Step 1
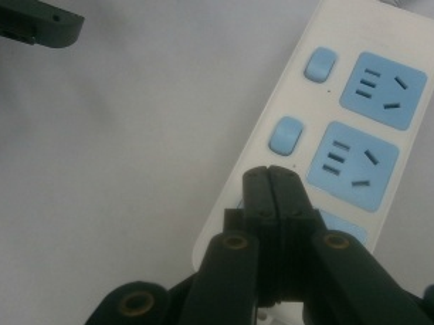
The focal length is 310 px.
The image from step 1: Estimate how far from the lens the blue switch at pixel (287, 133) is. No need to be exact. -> 6 inches
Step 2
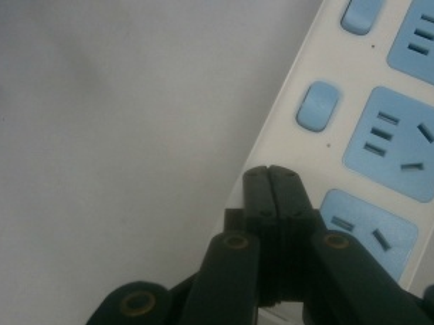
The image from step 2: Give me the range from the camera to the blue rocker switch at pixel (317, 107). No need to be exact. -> 4 inches
